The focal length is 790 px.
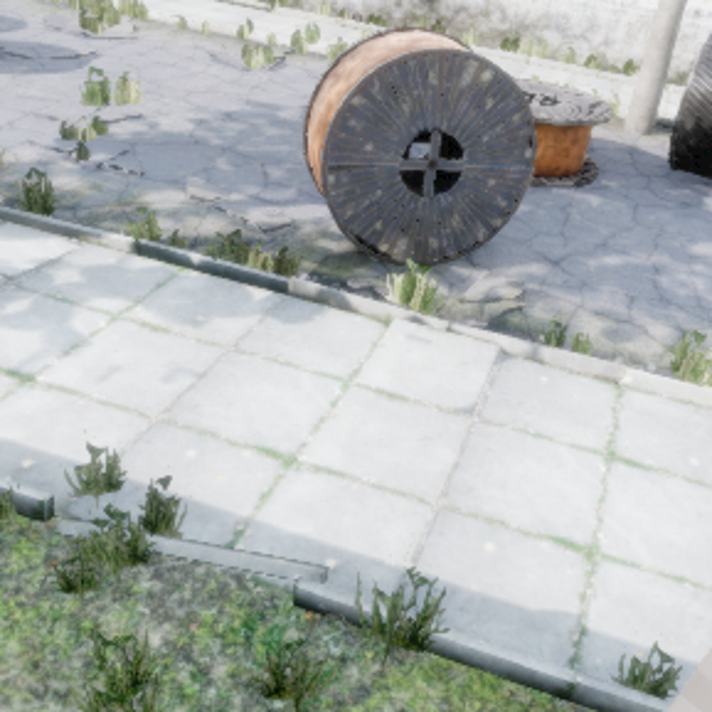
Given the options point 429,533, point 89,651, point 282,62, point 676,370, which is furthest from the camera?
point 282,62

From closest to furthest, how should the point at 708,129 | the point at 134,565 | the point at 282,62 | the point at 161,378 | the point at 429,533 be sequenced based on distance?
the point at 134,565 < the point at 429,533 < the point at 161,378 < the point at 708,129 < the point at 282,62

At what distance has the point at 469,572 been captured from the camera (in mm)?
4520

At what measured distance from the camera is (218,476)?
507cm

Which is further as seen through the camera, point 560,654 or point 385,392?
point 385,392

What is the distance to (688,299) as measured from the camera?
25.4ft

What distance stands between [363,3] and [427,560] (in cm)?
1641

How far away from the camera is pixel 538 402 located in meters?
6.00

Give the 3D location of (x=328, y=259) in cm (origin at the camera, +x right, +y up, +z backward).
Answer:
(-23, 94, -778)

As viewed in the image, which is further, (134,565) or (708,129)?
(708,129)

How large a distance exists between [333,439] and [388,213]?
2.79 m

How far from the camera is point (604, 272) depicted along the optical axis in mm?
8111

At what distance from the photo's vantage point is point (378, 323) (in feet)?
22.4

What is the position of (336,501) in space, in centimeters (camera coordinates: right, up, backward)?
(-10, -90, -494)

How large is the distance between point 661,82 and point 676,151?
251cm

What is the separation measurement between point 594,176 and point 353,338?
5694mm

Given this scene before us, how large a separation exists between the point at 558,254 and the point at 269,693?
5.94 meters

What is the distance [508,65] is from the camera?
16.3 metres

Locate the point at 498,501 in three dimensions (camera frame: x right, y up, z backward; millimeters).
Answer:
(945, -939, -5038)

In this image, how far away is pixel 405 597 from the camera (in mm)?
4344

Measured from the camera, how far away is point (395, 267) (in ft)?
25.5

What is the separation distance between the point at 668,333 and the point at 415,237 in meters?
2.57
